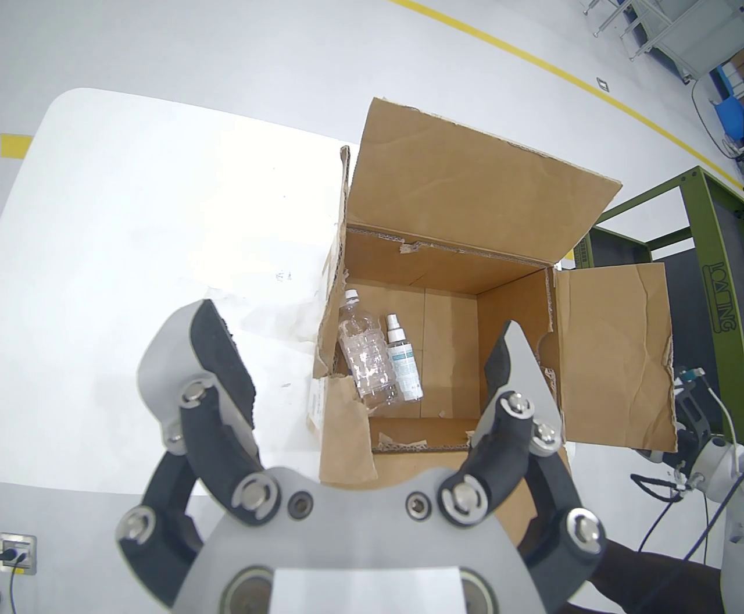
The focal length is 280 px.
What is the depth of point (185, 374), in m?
0.082
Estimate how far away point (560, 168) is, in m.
0.276
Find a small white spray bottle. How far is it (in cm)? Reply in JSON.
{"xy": [401, 361], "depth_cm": 43.0}
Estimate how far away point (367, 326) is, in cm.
45.0
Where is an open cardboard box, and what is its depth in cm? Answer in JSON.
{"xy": [495, 197], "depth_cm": 29.9}
